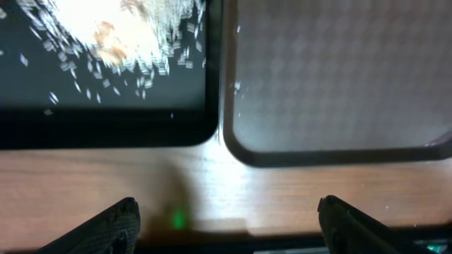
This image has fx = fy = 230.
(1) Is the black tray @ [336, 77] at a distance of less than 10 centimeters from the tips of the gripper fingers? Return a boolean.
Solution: false
